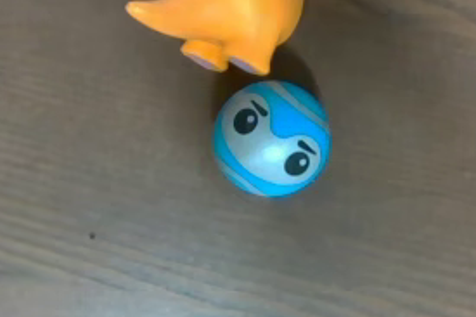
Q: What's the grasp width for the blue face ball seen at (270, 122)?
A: 55 mm
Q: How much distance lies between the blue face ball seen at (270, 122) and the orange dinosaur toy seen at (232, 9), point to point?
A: 57 mm
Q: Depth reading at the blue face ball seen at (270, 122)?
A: 259 mm
